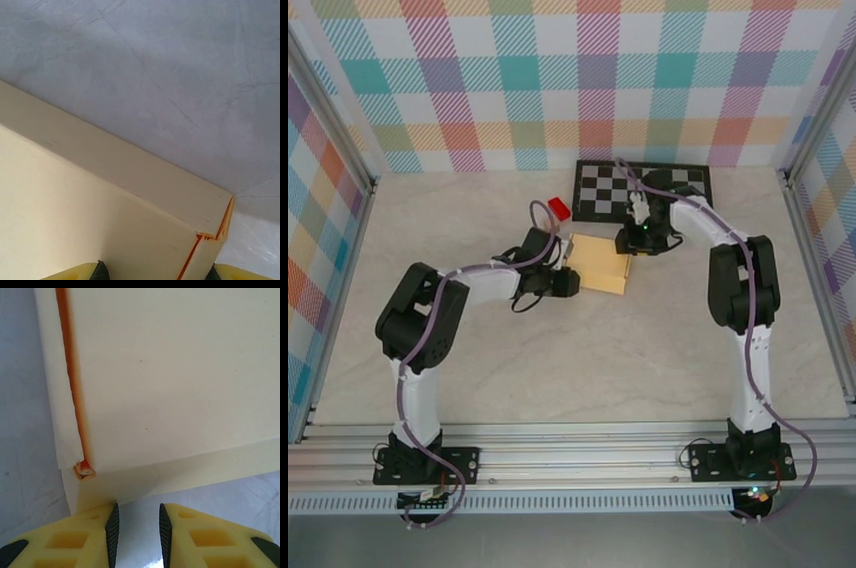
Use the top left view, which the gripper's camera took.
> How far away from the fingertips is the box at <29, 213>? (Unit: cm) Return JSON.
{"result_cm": 4.7}
